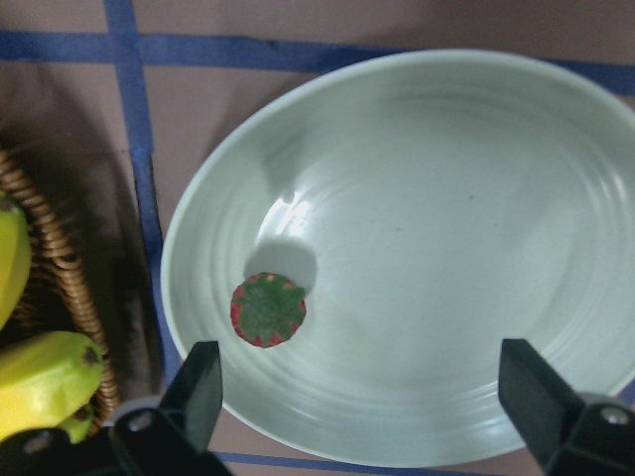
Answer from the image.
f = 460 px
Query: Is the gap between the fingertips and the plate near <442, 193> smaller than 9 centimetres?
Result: yes
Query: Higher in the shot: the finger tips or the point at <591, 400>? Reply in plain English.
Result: The finger tips are higher in the shot.
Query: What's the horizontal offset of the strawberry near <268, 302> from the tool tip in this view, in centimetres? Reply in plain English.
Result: The arm's lateral step to align the jaws with the strawberry near <268, 302> is 3.5 centimetres to the left.
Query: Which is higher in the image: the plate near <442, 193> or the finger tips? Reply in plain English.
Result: In the image, the plate near <442, 193> appears higher than the finger tips.
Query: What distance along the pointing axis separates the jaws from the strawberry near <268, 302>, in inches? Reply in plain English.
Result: Along the tool axis, the strawberry near <268, 302> sits beyond the tool tip by 1.1 inches.
